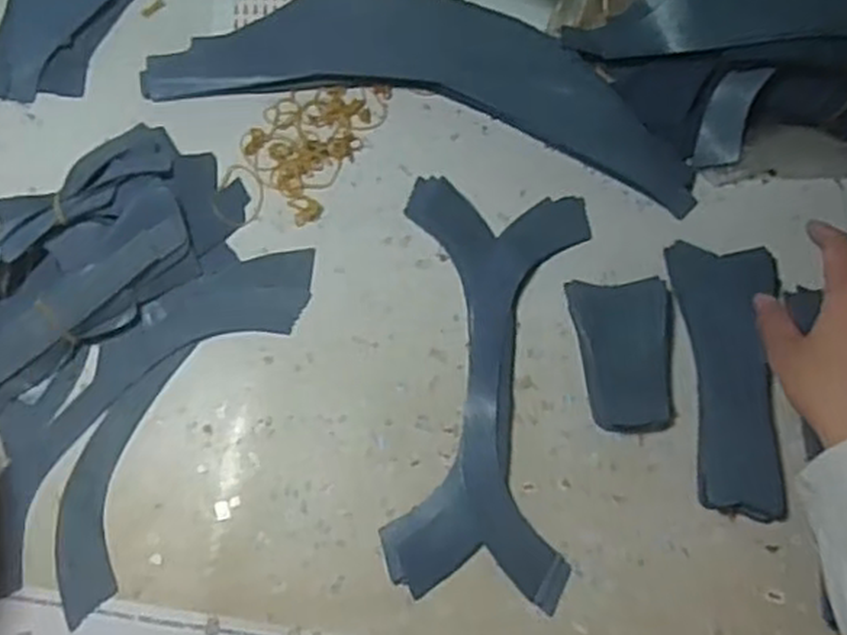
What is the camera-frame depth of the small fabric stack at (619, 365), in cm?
51.3
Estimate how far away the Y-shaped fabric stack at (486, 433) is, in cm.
51.2
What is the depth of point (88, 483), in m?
0.502
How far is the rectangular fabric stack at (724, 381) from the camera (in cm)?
51.2
